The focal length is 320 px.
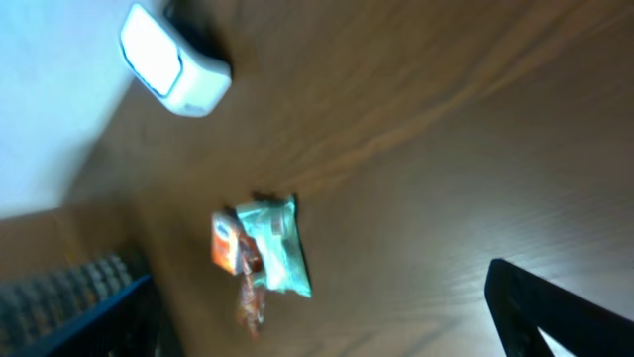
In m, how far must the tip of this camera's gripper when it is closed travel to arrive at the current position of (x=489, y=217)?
0.248

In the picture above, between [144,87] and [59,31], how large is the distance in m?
0.137

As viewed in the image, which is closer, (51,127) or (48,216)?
(51,127)

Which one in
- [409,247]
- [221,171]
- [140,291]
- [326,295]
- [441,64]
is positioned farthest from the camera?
[221,171]

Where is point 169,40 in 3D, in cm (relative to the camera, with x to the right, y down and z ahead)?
(-17.0, -16.1, 37.5)

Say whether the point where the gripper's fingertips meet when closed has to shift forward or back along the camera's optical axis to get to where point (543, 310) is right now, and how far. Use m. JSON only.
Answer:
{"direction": "back", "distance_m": 0.024}

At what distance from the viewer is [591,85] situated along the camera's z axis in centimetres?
23.1

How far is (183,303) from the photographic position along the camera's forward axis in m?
0.617

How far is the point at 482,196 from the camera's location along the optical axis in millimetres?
286

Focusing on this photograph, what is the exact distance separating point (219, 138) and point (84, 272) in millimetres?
380

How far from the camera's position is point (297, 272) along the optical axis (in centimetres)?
40.4

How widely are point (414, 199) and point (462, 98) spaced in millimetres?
104

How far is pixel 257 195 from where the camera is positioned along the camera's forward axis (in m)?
0.447

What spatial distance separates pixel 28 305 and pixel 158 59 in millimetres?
455

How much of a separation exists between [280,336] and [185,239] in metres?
0.238

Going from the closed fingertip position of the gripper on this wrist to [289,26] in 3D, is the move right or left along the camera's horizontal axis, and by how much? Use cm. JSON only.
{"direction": "left", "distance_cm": 2.8}

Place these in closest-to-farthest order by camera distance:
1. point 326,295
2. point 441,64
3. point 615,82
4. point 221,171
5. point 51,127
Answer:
point 615,82
point 441,64
point 326,295
point 221,171
point 51,127

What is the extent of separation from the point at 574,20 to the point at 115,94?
2.259ft

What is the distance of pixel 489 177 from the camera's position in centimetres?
28.0

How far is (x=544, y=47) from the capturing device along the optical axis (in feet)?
0.792

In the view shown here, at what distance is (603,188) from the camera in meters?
0.238

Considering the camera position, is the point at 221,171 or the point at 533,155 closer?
the point at 533,155

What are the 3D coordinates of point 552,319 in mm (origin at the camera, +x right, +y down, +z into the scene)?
(51, 31, 69)

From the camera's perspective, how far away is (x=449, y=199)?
0.994 ft

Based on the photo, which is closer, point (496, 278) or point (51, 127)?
point (496, 278)

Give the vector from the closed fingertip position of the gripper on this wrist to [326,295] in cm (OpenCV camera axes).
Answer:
(1.6, 11.5, 31.5)

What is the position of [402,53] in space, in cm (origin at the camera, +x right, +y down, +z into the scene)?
(8.3, -11.7, 30.1)
